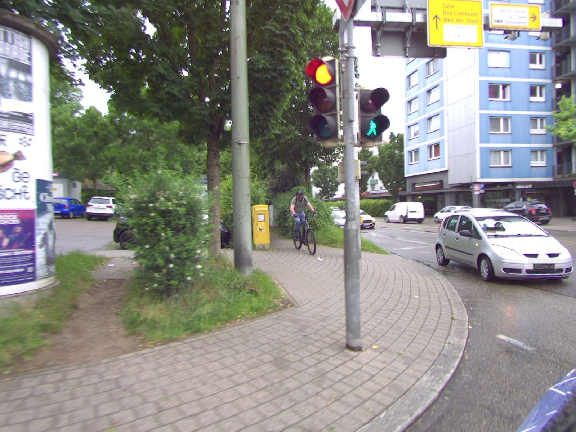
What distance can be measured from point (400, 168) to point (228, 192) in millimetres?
34182

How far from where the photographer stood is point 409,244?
15676mm

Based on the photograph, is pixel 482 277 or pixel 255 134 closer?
pixel 255 134

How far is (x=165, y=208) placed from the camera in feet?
14.0

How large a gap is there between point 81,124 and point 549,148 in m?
39.2

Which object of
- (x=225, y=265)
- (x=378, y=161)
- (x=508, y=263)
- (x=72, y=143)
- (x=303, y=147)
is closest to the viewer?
(x=225, y=265)

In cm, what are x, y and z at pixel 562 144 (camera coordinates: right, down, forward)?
(2436, -610, 3266)

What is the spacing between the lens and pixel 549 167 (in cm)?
3222

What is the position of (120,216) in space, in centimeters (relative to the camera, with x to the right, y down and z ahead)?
(-201, 0, 420)

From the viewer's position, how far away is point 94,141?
28.9 meters

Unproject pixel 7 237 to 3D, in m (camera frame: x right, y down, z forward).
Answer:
(-3.22, 0.24, 3.98)

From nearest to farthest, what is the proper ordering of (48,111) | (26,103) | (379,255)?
(26,103) < (48,111) < (379,255)

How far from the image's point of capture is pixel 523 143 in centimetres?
3161

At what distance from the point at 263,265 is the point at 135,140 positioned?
2889cm

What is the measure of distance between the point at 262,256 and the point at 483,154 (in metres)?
28.0

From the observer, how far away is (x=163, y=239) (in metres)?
4.36

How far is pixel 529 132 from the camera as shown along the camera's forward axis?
3177 centimetres

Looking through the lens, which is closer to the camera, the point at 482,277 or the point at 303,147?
the point at 482,277

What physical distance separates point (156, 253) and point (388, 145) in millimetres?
43614

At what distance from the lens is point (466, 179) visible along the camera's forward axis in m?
32.4

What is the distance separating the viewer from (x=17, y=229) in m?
4.06

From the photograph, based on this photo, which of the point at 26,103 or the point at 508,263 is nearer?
the point at 26,103

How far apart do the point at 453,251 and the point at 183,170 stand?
8.27 metres
